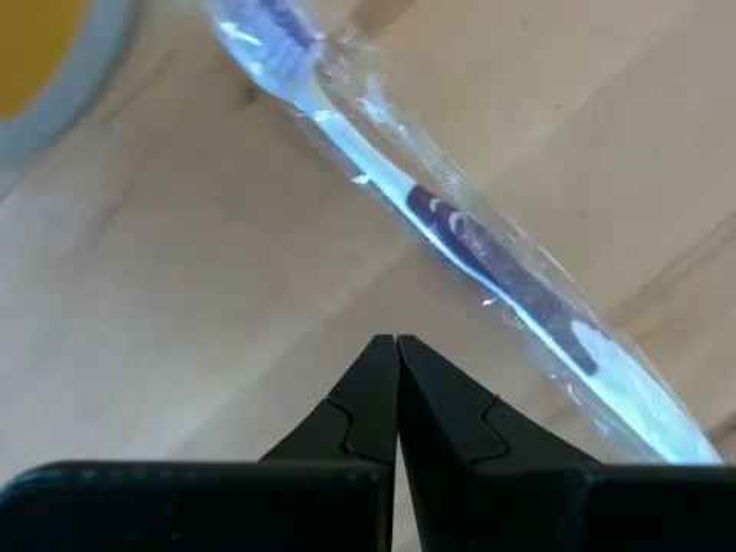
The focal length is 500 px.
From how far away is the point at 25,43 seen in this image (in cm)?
9.1

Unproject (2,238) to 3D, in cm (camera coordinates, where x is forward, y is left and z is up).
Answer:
(11.9, 9.2, 0.9)

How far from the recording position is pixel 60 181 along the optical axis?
0.118 metres

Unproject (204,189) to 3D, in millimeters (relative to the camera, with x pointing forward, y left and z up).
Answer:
(120, 40, 21)

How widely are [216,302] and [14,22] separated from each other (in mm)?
69

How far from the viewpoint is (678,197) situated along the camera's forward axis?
12.3 centimetres

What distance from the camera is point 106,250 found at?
12.1 cm

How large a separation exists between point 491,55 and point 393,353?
0.241 feet

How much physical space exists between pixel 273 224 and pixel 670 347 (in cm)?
10.5

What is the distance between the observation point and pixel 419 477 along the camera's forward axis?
0.276ft

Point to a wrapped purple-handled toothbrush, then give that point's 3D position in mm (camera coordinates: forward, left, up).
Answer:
(466, 246), at (122, -24, 7)

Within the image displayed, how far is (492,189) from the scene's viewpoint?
0.397 feet

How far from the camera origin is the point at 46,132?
4.54 inches

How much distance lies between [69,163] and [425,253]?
9.0cm

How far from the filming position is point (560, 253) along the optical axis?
0.406ft
